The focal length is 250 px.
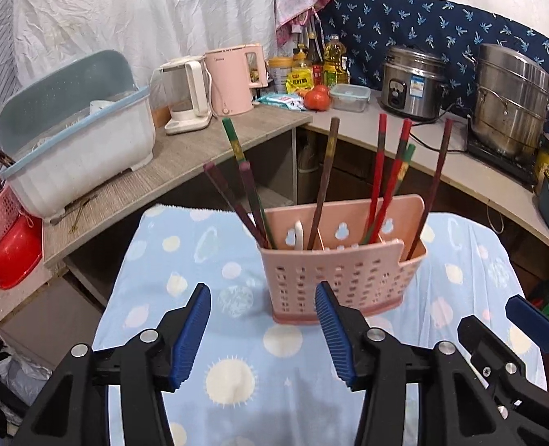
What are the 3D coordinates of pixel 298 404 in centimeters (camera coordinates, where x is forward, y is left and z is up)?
(23.0, -3.0, -20.6)

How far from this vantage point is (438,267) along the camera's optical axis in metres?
0.34

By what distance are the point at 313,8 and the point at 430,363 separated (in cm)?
136.8

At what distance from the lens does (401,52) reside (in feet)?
2.06

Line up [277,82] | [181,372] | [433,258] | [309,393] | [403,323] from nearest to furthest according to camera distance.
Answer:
[181,372], [309,393], [403,323], [433,258], [277,82]

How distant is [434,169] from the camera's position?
52.0cm

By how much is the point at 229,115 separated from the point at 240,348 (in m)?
0.70

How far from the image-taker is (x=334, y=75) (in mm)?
911

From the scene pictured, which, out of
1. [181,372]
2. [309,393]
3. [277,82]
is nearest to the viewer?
[181,372]

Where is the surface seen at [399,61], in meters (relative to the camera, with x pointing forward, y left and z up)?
(0.652, -0.439, 0.551)

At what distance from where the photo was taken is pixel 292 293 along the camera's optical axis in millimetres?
264

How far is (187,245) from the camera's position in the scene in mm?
412

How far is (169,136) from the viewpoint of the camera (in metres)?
0.68

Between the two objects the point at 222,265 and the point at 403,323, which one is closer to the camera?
the point at 403,323

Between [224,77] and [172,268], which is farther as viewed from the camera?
[224,77]

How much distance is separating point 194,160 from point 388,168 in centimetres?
56.3

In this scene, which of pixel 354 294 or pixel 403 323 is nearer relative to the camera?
pixel 354 294

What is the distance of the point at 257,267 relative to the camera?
0.38 m

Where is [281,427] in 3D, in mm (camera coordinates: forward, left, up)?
(210, -11, -228)

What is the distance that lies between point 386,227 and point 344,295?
3.84 inches

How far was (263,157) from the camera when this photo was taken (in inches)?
37.17

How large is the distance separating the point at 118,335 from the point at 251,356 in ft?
0.66

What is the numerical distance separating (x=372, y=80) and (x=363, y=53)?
0.15m
